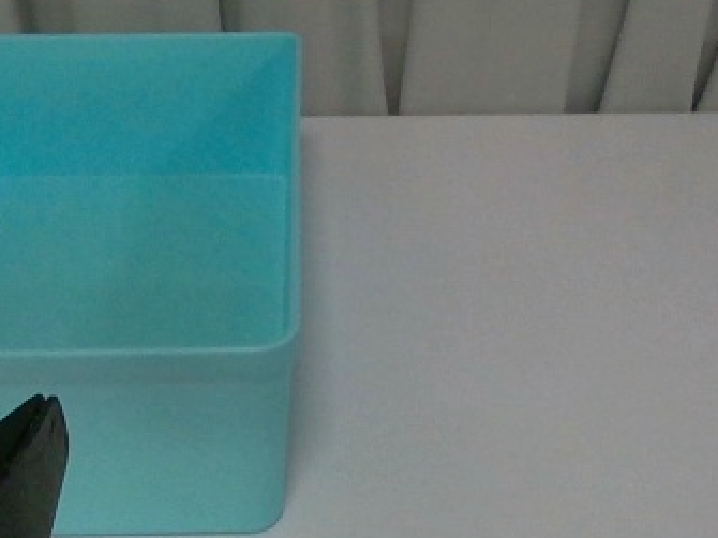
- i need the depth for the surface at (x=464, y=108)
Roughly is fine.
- ~65 cm
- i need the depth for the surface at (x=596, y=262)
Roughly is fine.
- ~53 cm
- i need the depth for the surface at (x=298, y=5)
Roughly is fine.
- ~59 cm
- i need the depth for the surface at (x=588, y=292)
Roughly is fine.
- ~50 cm
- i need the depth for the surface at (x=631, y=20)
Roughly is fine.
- ~61 cm
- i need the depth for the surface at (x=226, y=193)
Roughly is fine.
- ~57 cm
